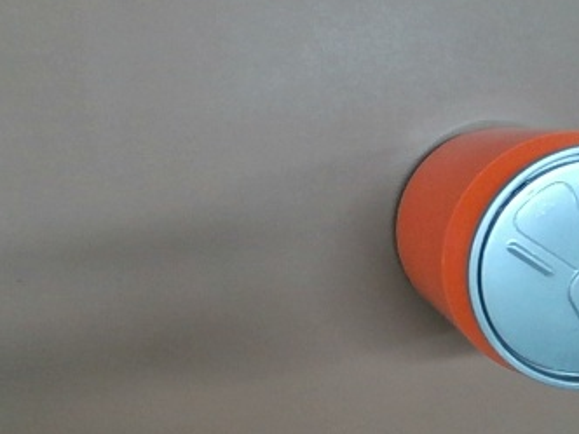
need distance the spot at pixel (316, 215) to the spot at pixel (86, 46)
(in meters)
roughly 0.259 m
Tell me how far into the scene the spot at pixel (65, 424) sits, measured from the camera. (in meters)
roughly 0.661 m
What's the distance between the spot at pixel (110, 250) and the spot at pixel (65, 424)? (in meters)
roughly 0.187 m
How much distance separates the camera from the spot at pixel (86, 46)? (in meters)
roughly 0.607 m
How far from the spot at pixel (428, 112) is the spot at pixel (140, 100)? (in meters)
roughly 0.262 m
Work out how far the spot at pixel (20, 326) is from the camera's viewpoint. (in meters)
roughly 0.644 m
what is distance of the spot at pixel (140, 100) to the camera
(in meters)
roughly 0.616 m
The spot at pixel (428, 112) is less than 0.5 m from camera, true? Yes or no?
no
